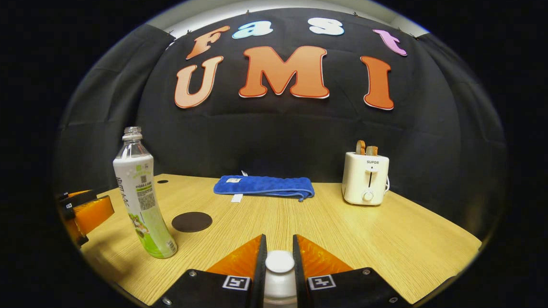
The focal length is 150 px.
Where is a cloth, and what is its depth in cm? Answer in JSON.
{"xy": [264, 185], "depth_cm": 51.3}
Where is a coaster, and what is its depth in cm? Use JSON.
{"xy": [191, 222], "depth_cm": 29.1}
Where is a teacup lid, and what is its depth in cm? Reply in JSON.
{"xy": [279, 268], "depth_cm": 8.7}
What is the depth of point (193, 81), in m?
0.532
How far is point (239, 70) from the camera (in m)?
0.512
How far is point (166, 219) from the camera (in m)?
0.279
